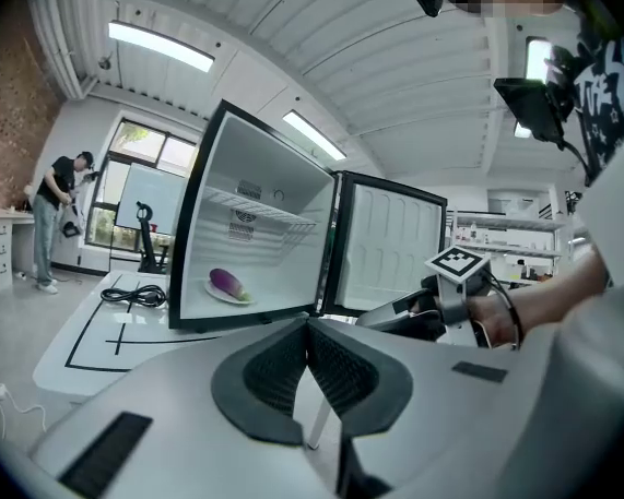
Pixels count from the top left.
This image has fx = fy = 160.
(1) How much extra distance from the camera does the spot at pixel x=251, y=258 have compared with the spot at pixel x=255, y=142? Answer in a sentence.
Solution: With the spot at pixel x=255, y=142 set to zero depth, the spot at pixel x=251, y=258 sits at 9.0 inches.
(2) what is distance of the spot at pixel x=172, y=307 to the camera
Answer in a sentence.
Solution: The range from the camera to the spot at pixel x=172, y=307 is 9.2 inches.
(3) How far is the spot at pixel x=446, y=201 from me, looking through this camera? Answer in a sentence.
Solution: The camera sees the spot at pixel x=446, y=201 at a depth of 20.4 inches.
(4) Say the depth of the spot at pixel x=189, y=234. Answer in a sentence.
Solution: The distance from the camera to the spot at pixel x=189, y=234 is 9.7 inches.
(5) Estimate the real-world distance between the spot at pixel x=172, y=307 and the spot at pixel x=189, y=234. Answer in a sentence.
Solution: The spot at pixel x=172, y=307 and the spot at pixel x=189, y=234 are 5.5 inches apart.
